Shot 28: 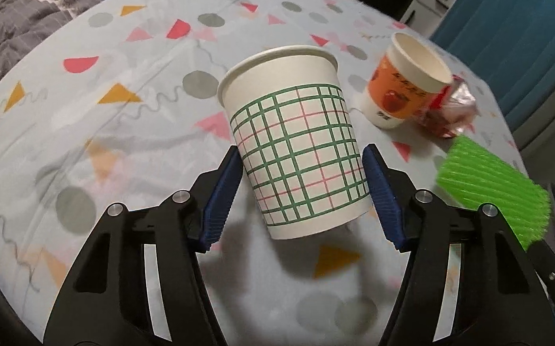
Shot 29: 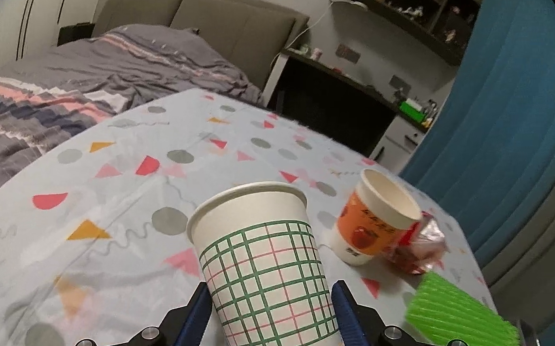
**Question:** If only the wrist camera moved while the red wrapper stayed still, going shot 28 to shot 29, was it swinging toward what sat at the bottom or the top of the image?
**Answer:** the top

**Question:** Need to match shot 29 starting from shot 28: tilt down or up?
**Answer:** up

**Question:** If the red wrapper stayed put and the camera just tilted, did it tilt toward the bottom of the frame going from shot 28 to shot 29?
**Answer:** no

